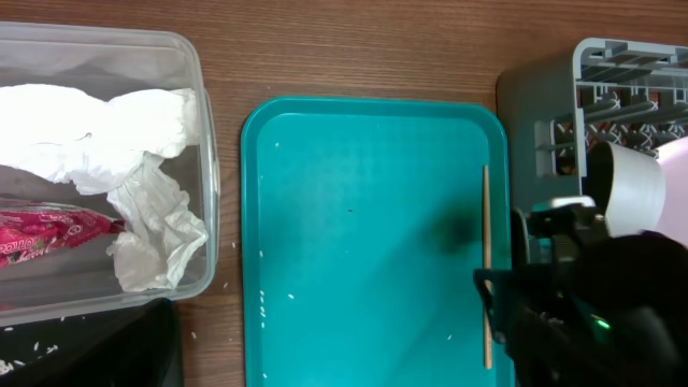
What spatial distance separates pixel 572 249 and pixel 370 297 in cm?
19.9

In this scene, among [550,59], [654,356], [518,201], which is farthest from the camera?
[518,201]

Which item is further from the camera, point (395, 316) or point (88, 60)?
point (395, 316)

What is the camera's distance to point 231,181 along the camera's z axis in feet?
1.151

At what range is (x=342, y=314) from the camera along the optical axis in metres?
0.372

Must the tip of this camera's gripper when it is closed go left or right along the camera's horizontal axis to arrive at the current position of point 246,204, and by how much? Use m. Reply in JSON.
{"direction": "left", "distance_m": 0.097}

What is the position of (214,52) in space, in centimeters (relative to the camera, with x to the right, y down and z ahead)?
(-13.2, -14.4, 35.0)

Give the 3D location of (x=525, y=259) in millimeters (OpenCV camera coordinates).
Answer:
(206, 74, 398)

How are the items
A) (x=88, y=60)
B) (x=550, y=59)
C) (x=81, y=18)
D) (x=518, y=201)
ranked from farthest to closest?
(x=518, y=201)
(x=550, y=59)
(x=81, y=18)
(x=88, y=60)

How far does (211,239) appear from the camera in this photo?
9.50 inches

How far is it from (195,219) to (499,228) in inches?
13.27

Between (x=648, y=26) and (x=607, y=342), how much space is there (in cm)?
55.4

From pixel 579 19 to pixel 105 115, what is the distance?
1.902 ft

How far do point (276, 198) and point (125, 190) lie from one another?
13.4 centimetres

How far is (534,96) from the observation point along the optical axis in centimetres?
38.0

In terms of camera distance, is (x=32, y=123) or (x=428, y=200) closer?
(x=32, y=123)

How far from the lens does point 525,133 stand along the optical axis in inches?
15.53

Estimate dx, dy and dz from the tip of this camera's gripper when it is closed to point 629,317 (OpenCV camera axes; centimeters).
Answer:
(13.7, 2.5, 7.0)

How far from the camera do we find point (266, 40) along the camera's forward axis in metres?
0.364

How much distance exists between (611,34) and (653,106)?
0.142 meters

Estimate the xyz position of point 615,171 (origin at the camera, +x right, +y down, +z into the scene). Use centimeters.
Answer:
(25.1, -2.2, 32.0)

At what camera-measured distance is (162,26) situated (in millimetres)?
338

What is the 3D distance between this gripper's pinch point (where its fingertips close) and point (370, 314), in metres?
0.302

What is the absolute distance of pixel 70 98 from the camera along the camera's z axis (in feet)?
0.916

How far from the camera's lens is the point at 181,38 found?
24.2 centimetres

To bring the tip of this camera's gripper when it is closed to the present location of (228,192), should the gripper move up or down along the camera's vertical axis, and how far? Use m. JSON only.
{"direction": "up", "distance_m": 0.036}

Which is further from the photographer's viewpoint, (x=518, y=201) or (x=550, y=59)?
(x=518, y=201)
